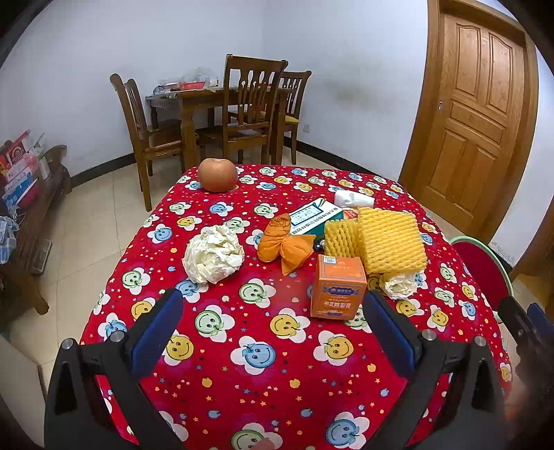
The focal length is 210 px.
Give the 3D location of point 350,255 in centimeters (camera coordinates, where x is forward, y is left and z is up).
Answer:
(24.5, -9.1, -3.3)

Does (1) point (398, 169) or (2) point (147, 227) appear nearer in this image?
(2) point (147, 227)

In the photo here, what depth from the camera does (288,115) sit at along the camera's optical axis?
176.1 centimetres

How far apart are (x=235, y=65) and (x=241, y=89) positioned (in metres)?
0.161

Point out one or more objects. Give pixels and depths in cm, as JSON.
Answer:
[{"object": "crumpled paper ball", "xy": [213, 253], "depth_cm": 21.3}, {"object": "orange wrapper", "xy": [284, 244], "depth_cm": 23.9}, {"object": "orange box", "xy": [338, 286], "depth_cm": 17.3}, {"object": "table", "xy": [242, 381], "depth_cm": 14.3}]

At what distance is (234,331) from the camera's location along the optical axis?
0.594ft

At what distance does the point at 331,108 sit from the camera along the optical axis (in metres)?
1.785

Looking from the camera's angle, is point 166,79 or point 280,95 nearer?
point 280,95

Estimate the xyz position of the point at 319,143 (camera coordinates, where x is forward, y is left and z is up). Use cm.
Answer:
(207.6, -47.3, 90.0)

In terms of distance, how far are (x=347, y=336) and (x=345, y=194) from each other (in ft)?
0.805

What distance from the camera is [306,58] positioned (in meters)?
1.685

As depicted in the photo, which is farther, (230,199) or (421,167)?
(421,167)

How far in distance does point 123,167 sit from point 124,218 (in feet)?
3.723

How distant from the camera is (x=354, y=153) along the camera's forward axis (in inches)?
71.43

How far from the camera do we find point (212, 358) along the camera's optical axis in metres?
0.157

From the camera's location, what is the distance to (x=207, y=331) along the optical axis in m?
0.177

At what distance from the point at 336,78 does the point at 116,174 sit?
241.9cm

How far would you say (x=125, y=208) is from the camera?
130.2 cm
